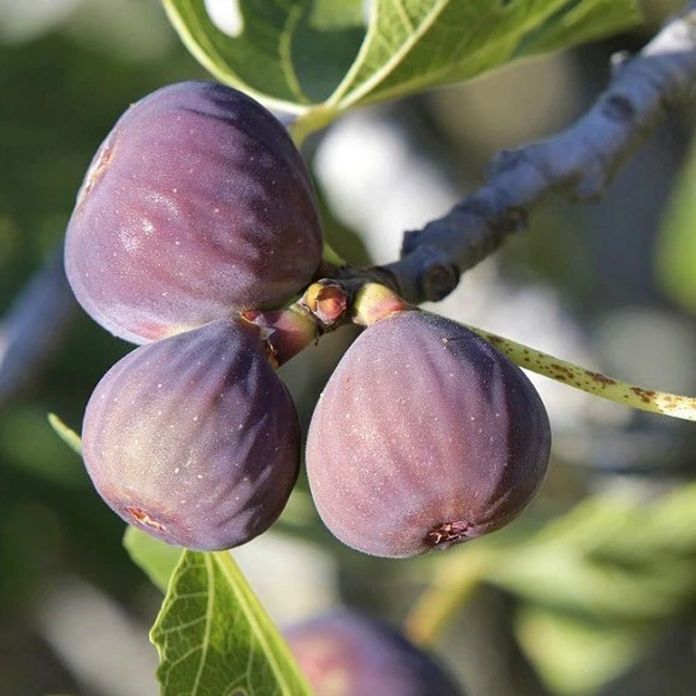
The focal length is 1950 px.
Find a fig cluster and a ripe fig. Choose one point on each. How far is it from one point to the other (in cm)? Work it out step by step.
Fig cluster: pixel (226, 334), depth ≈ 36.0 cm
Ripe fig: pixel (190, 215), depth ≈ 36.0 cm
Gap across the image ≈ 2.3 cm
Depth gap = 36.0 - 36.0 = 0.0 cm
Straight-line distance = √(gap across the image² + depth gap²) = √(2.3² + 0.0²) = 2.3 cm
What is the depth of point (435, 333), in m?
0.35
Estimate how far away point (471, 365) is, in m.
0.35
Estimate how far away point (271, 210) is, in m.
0.36
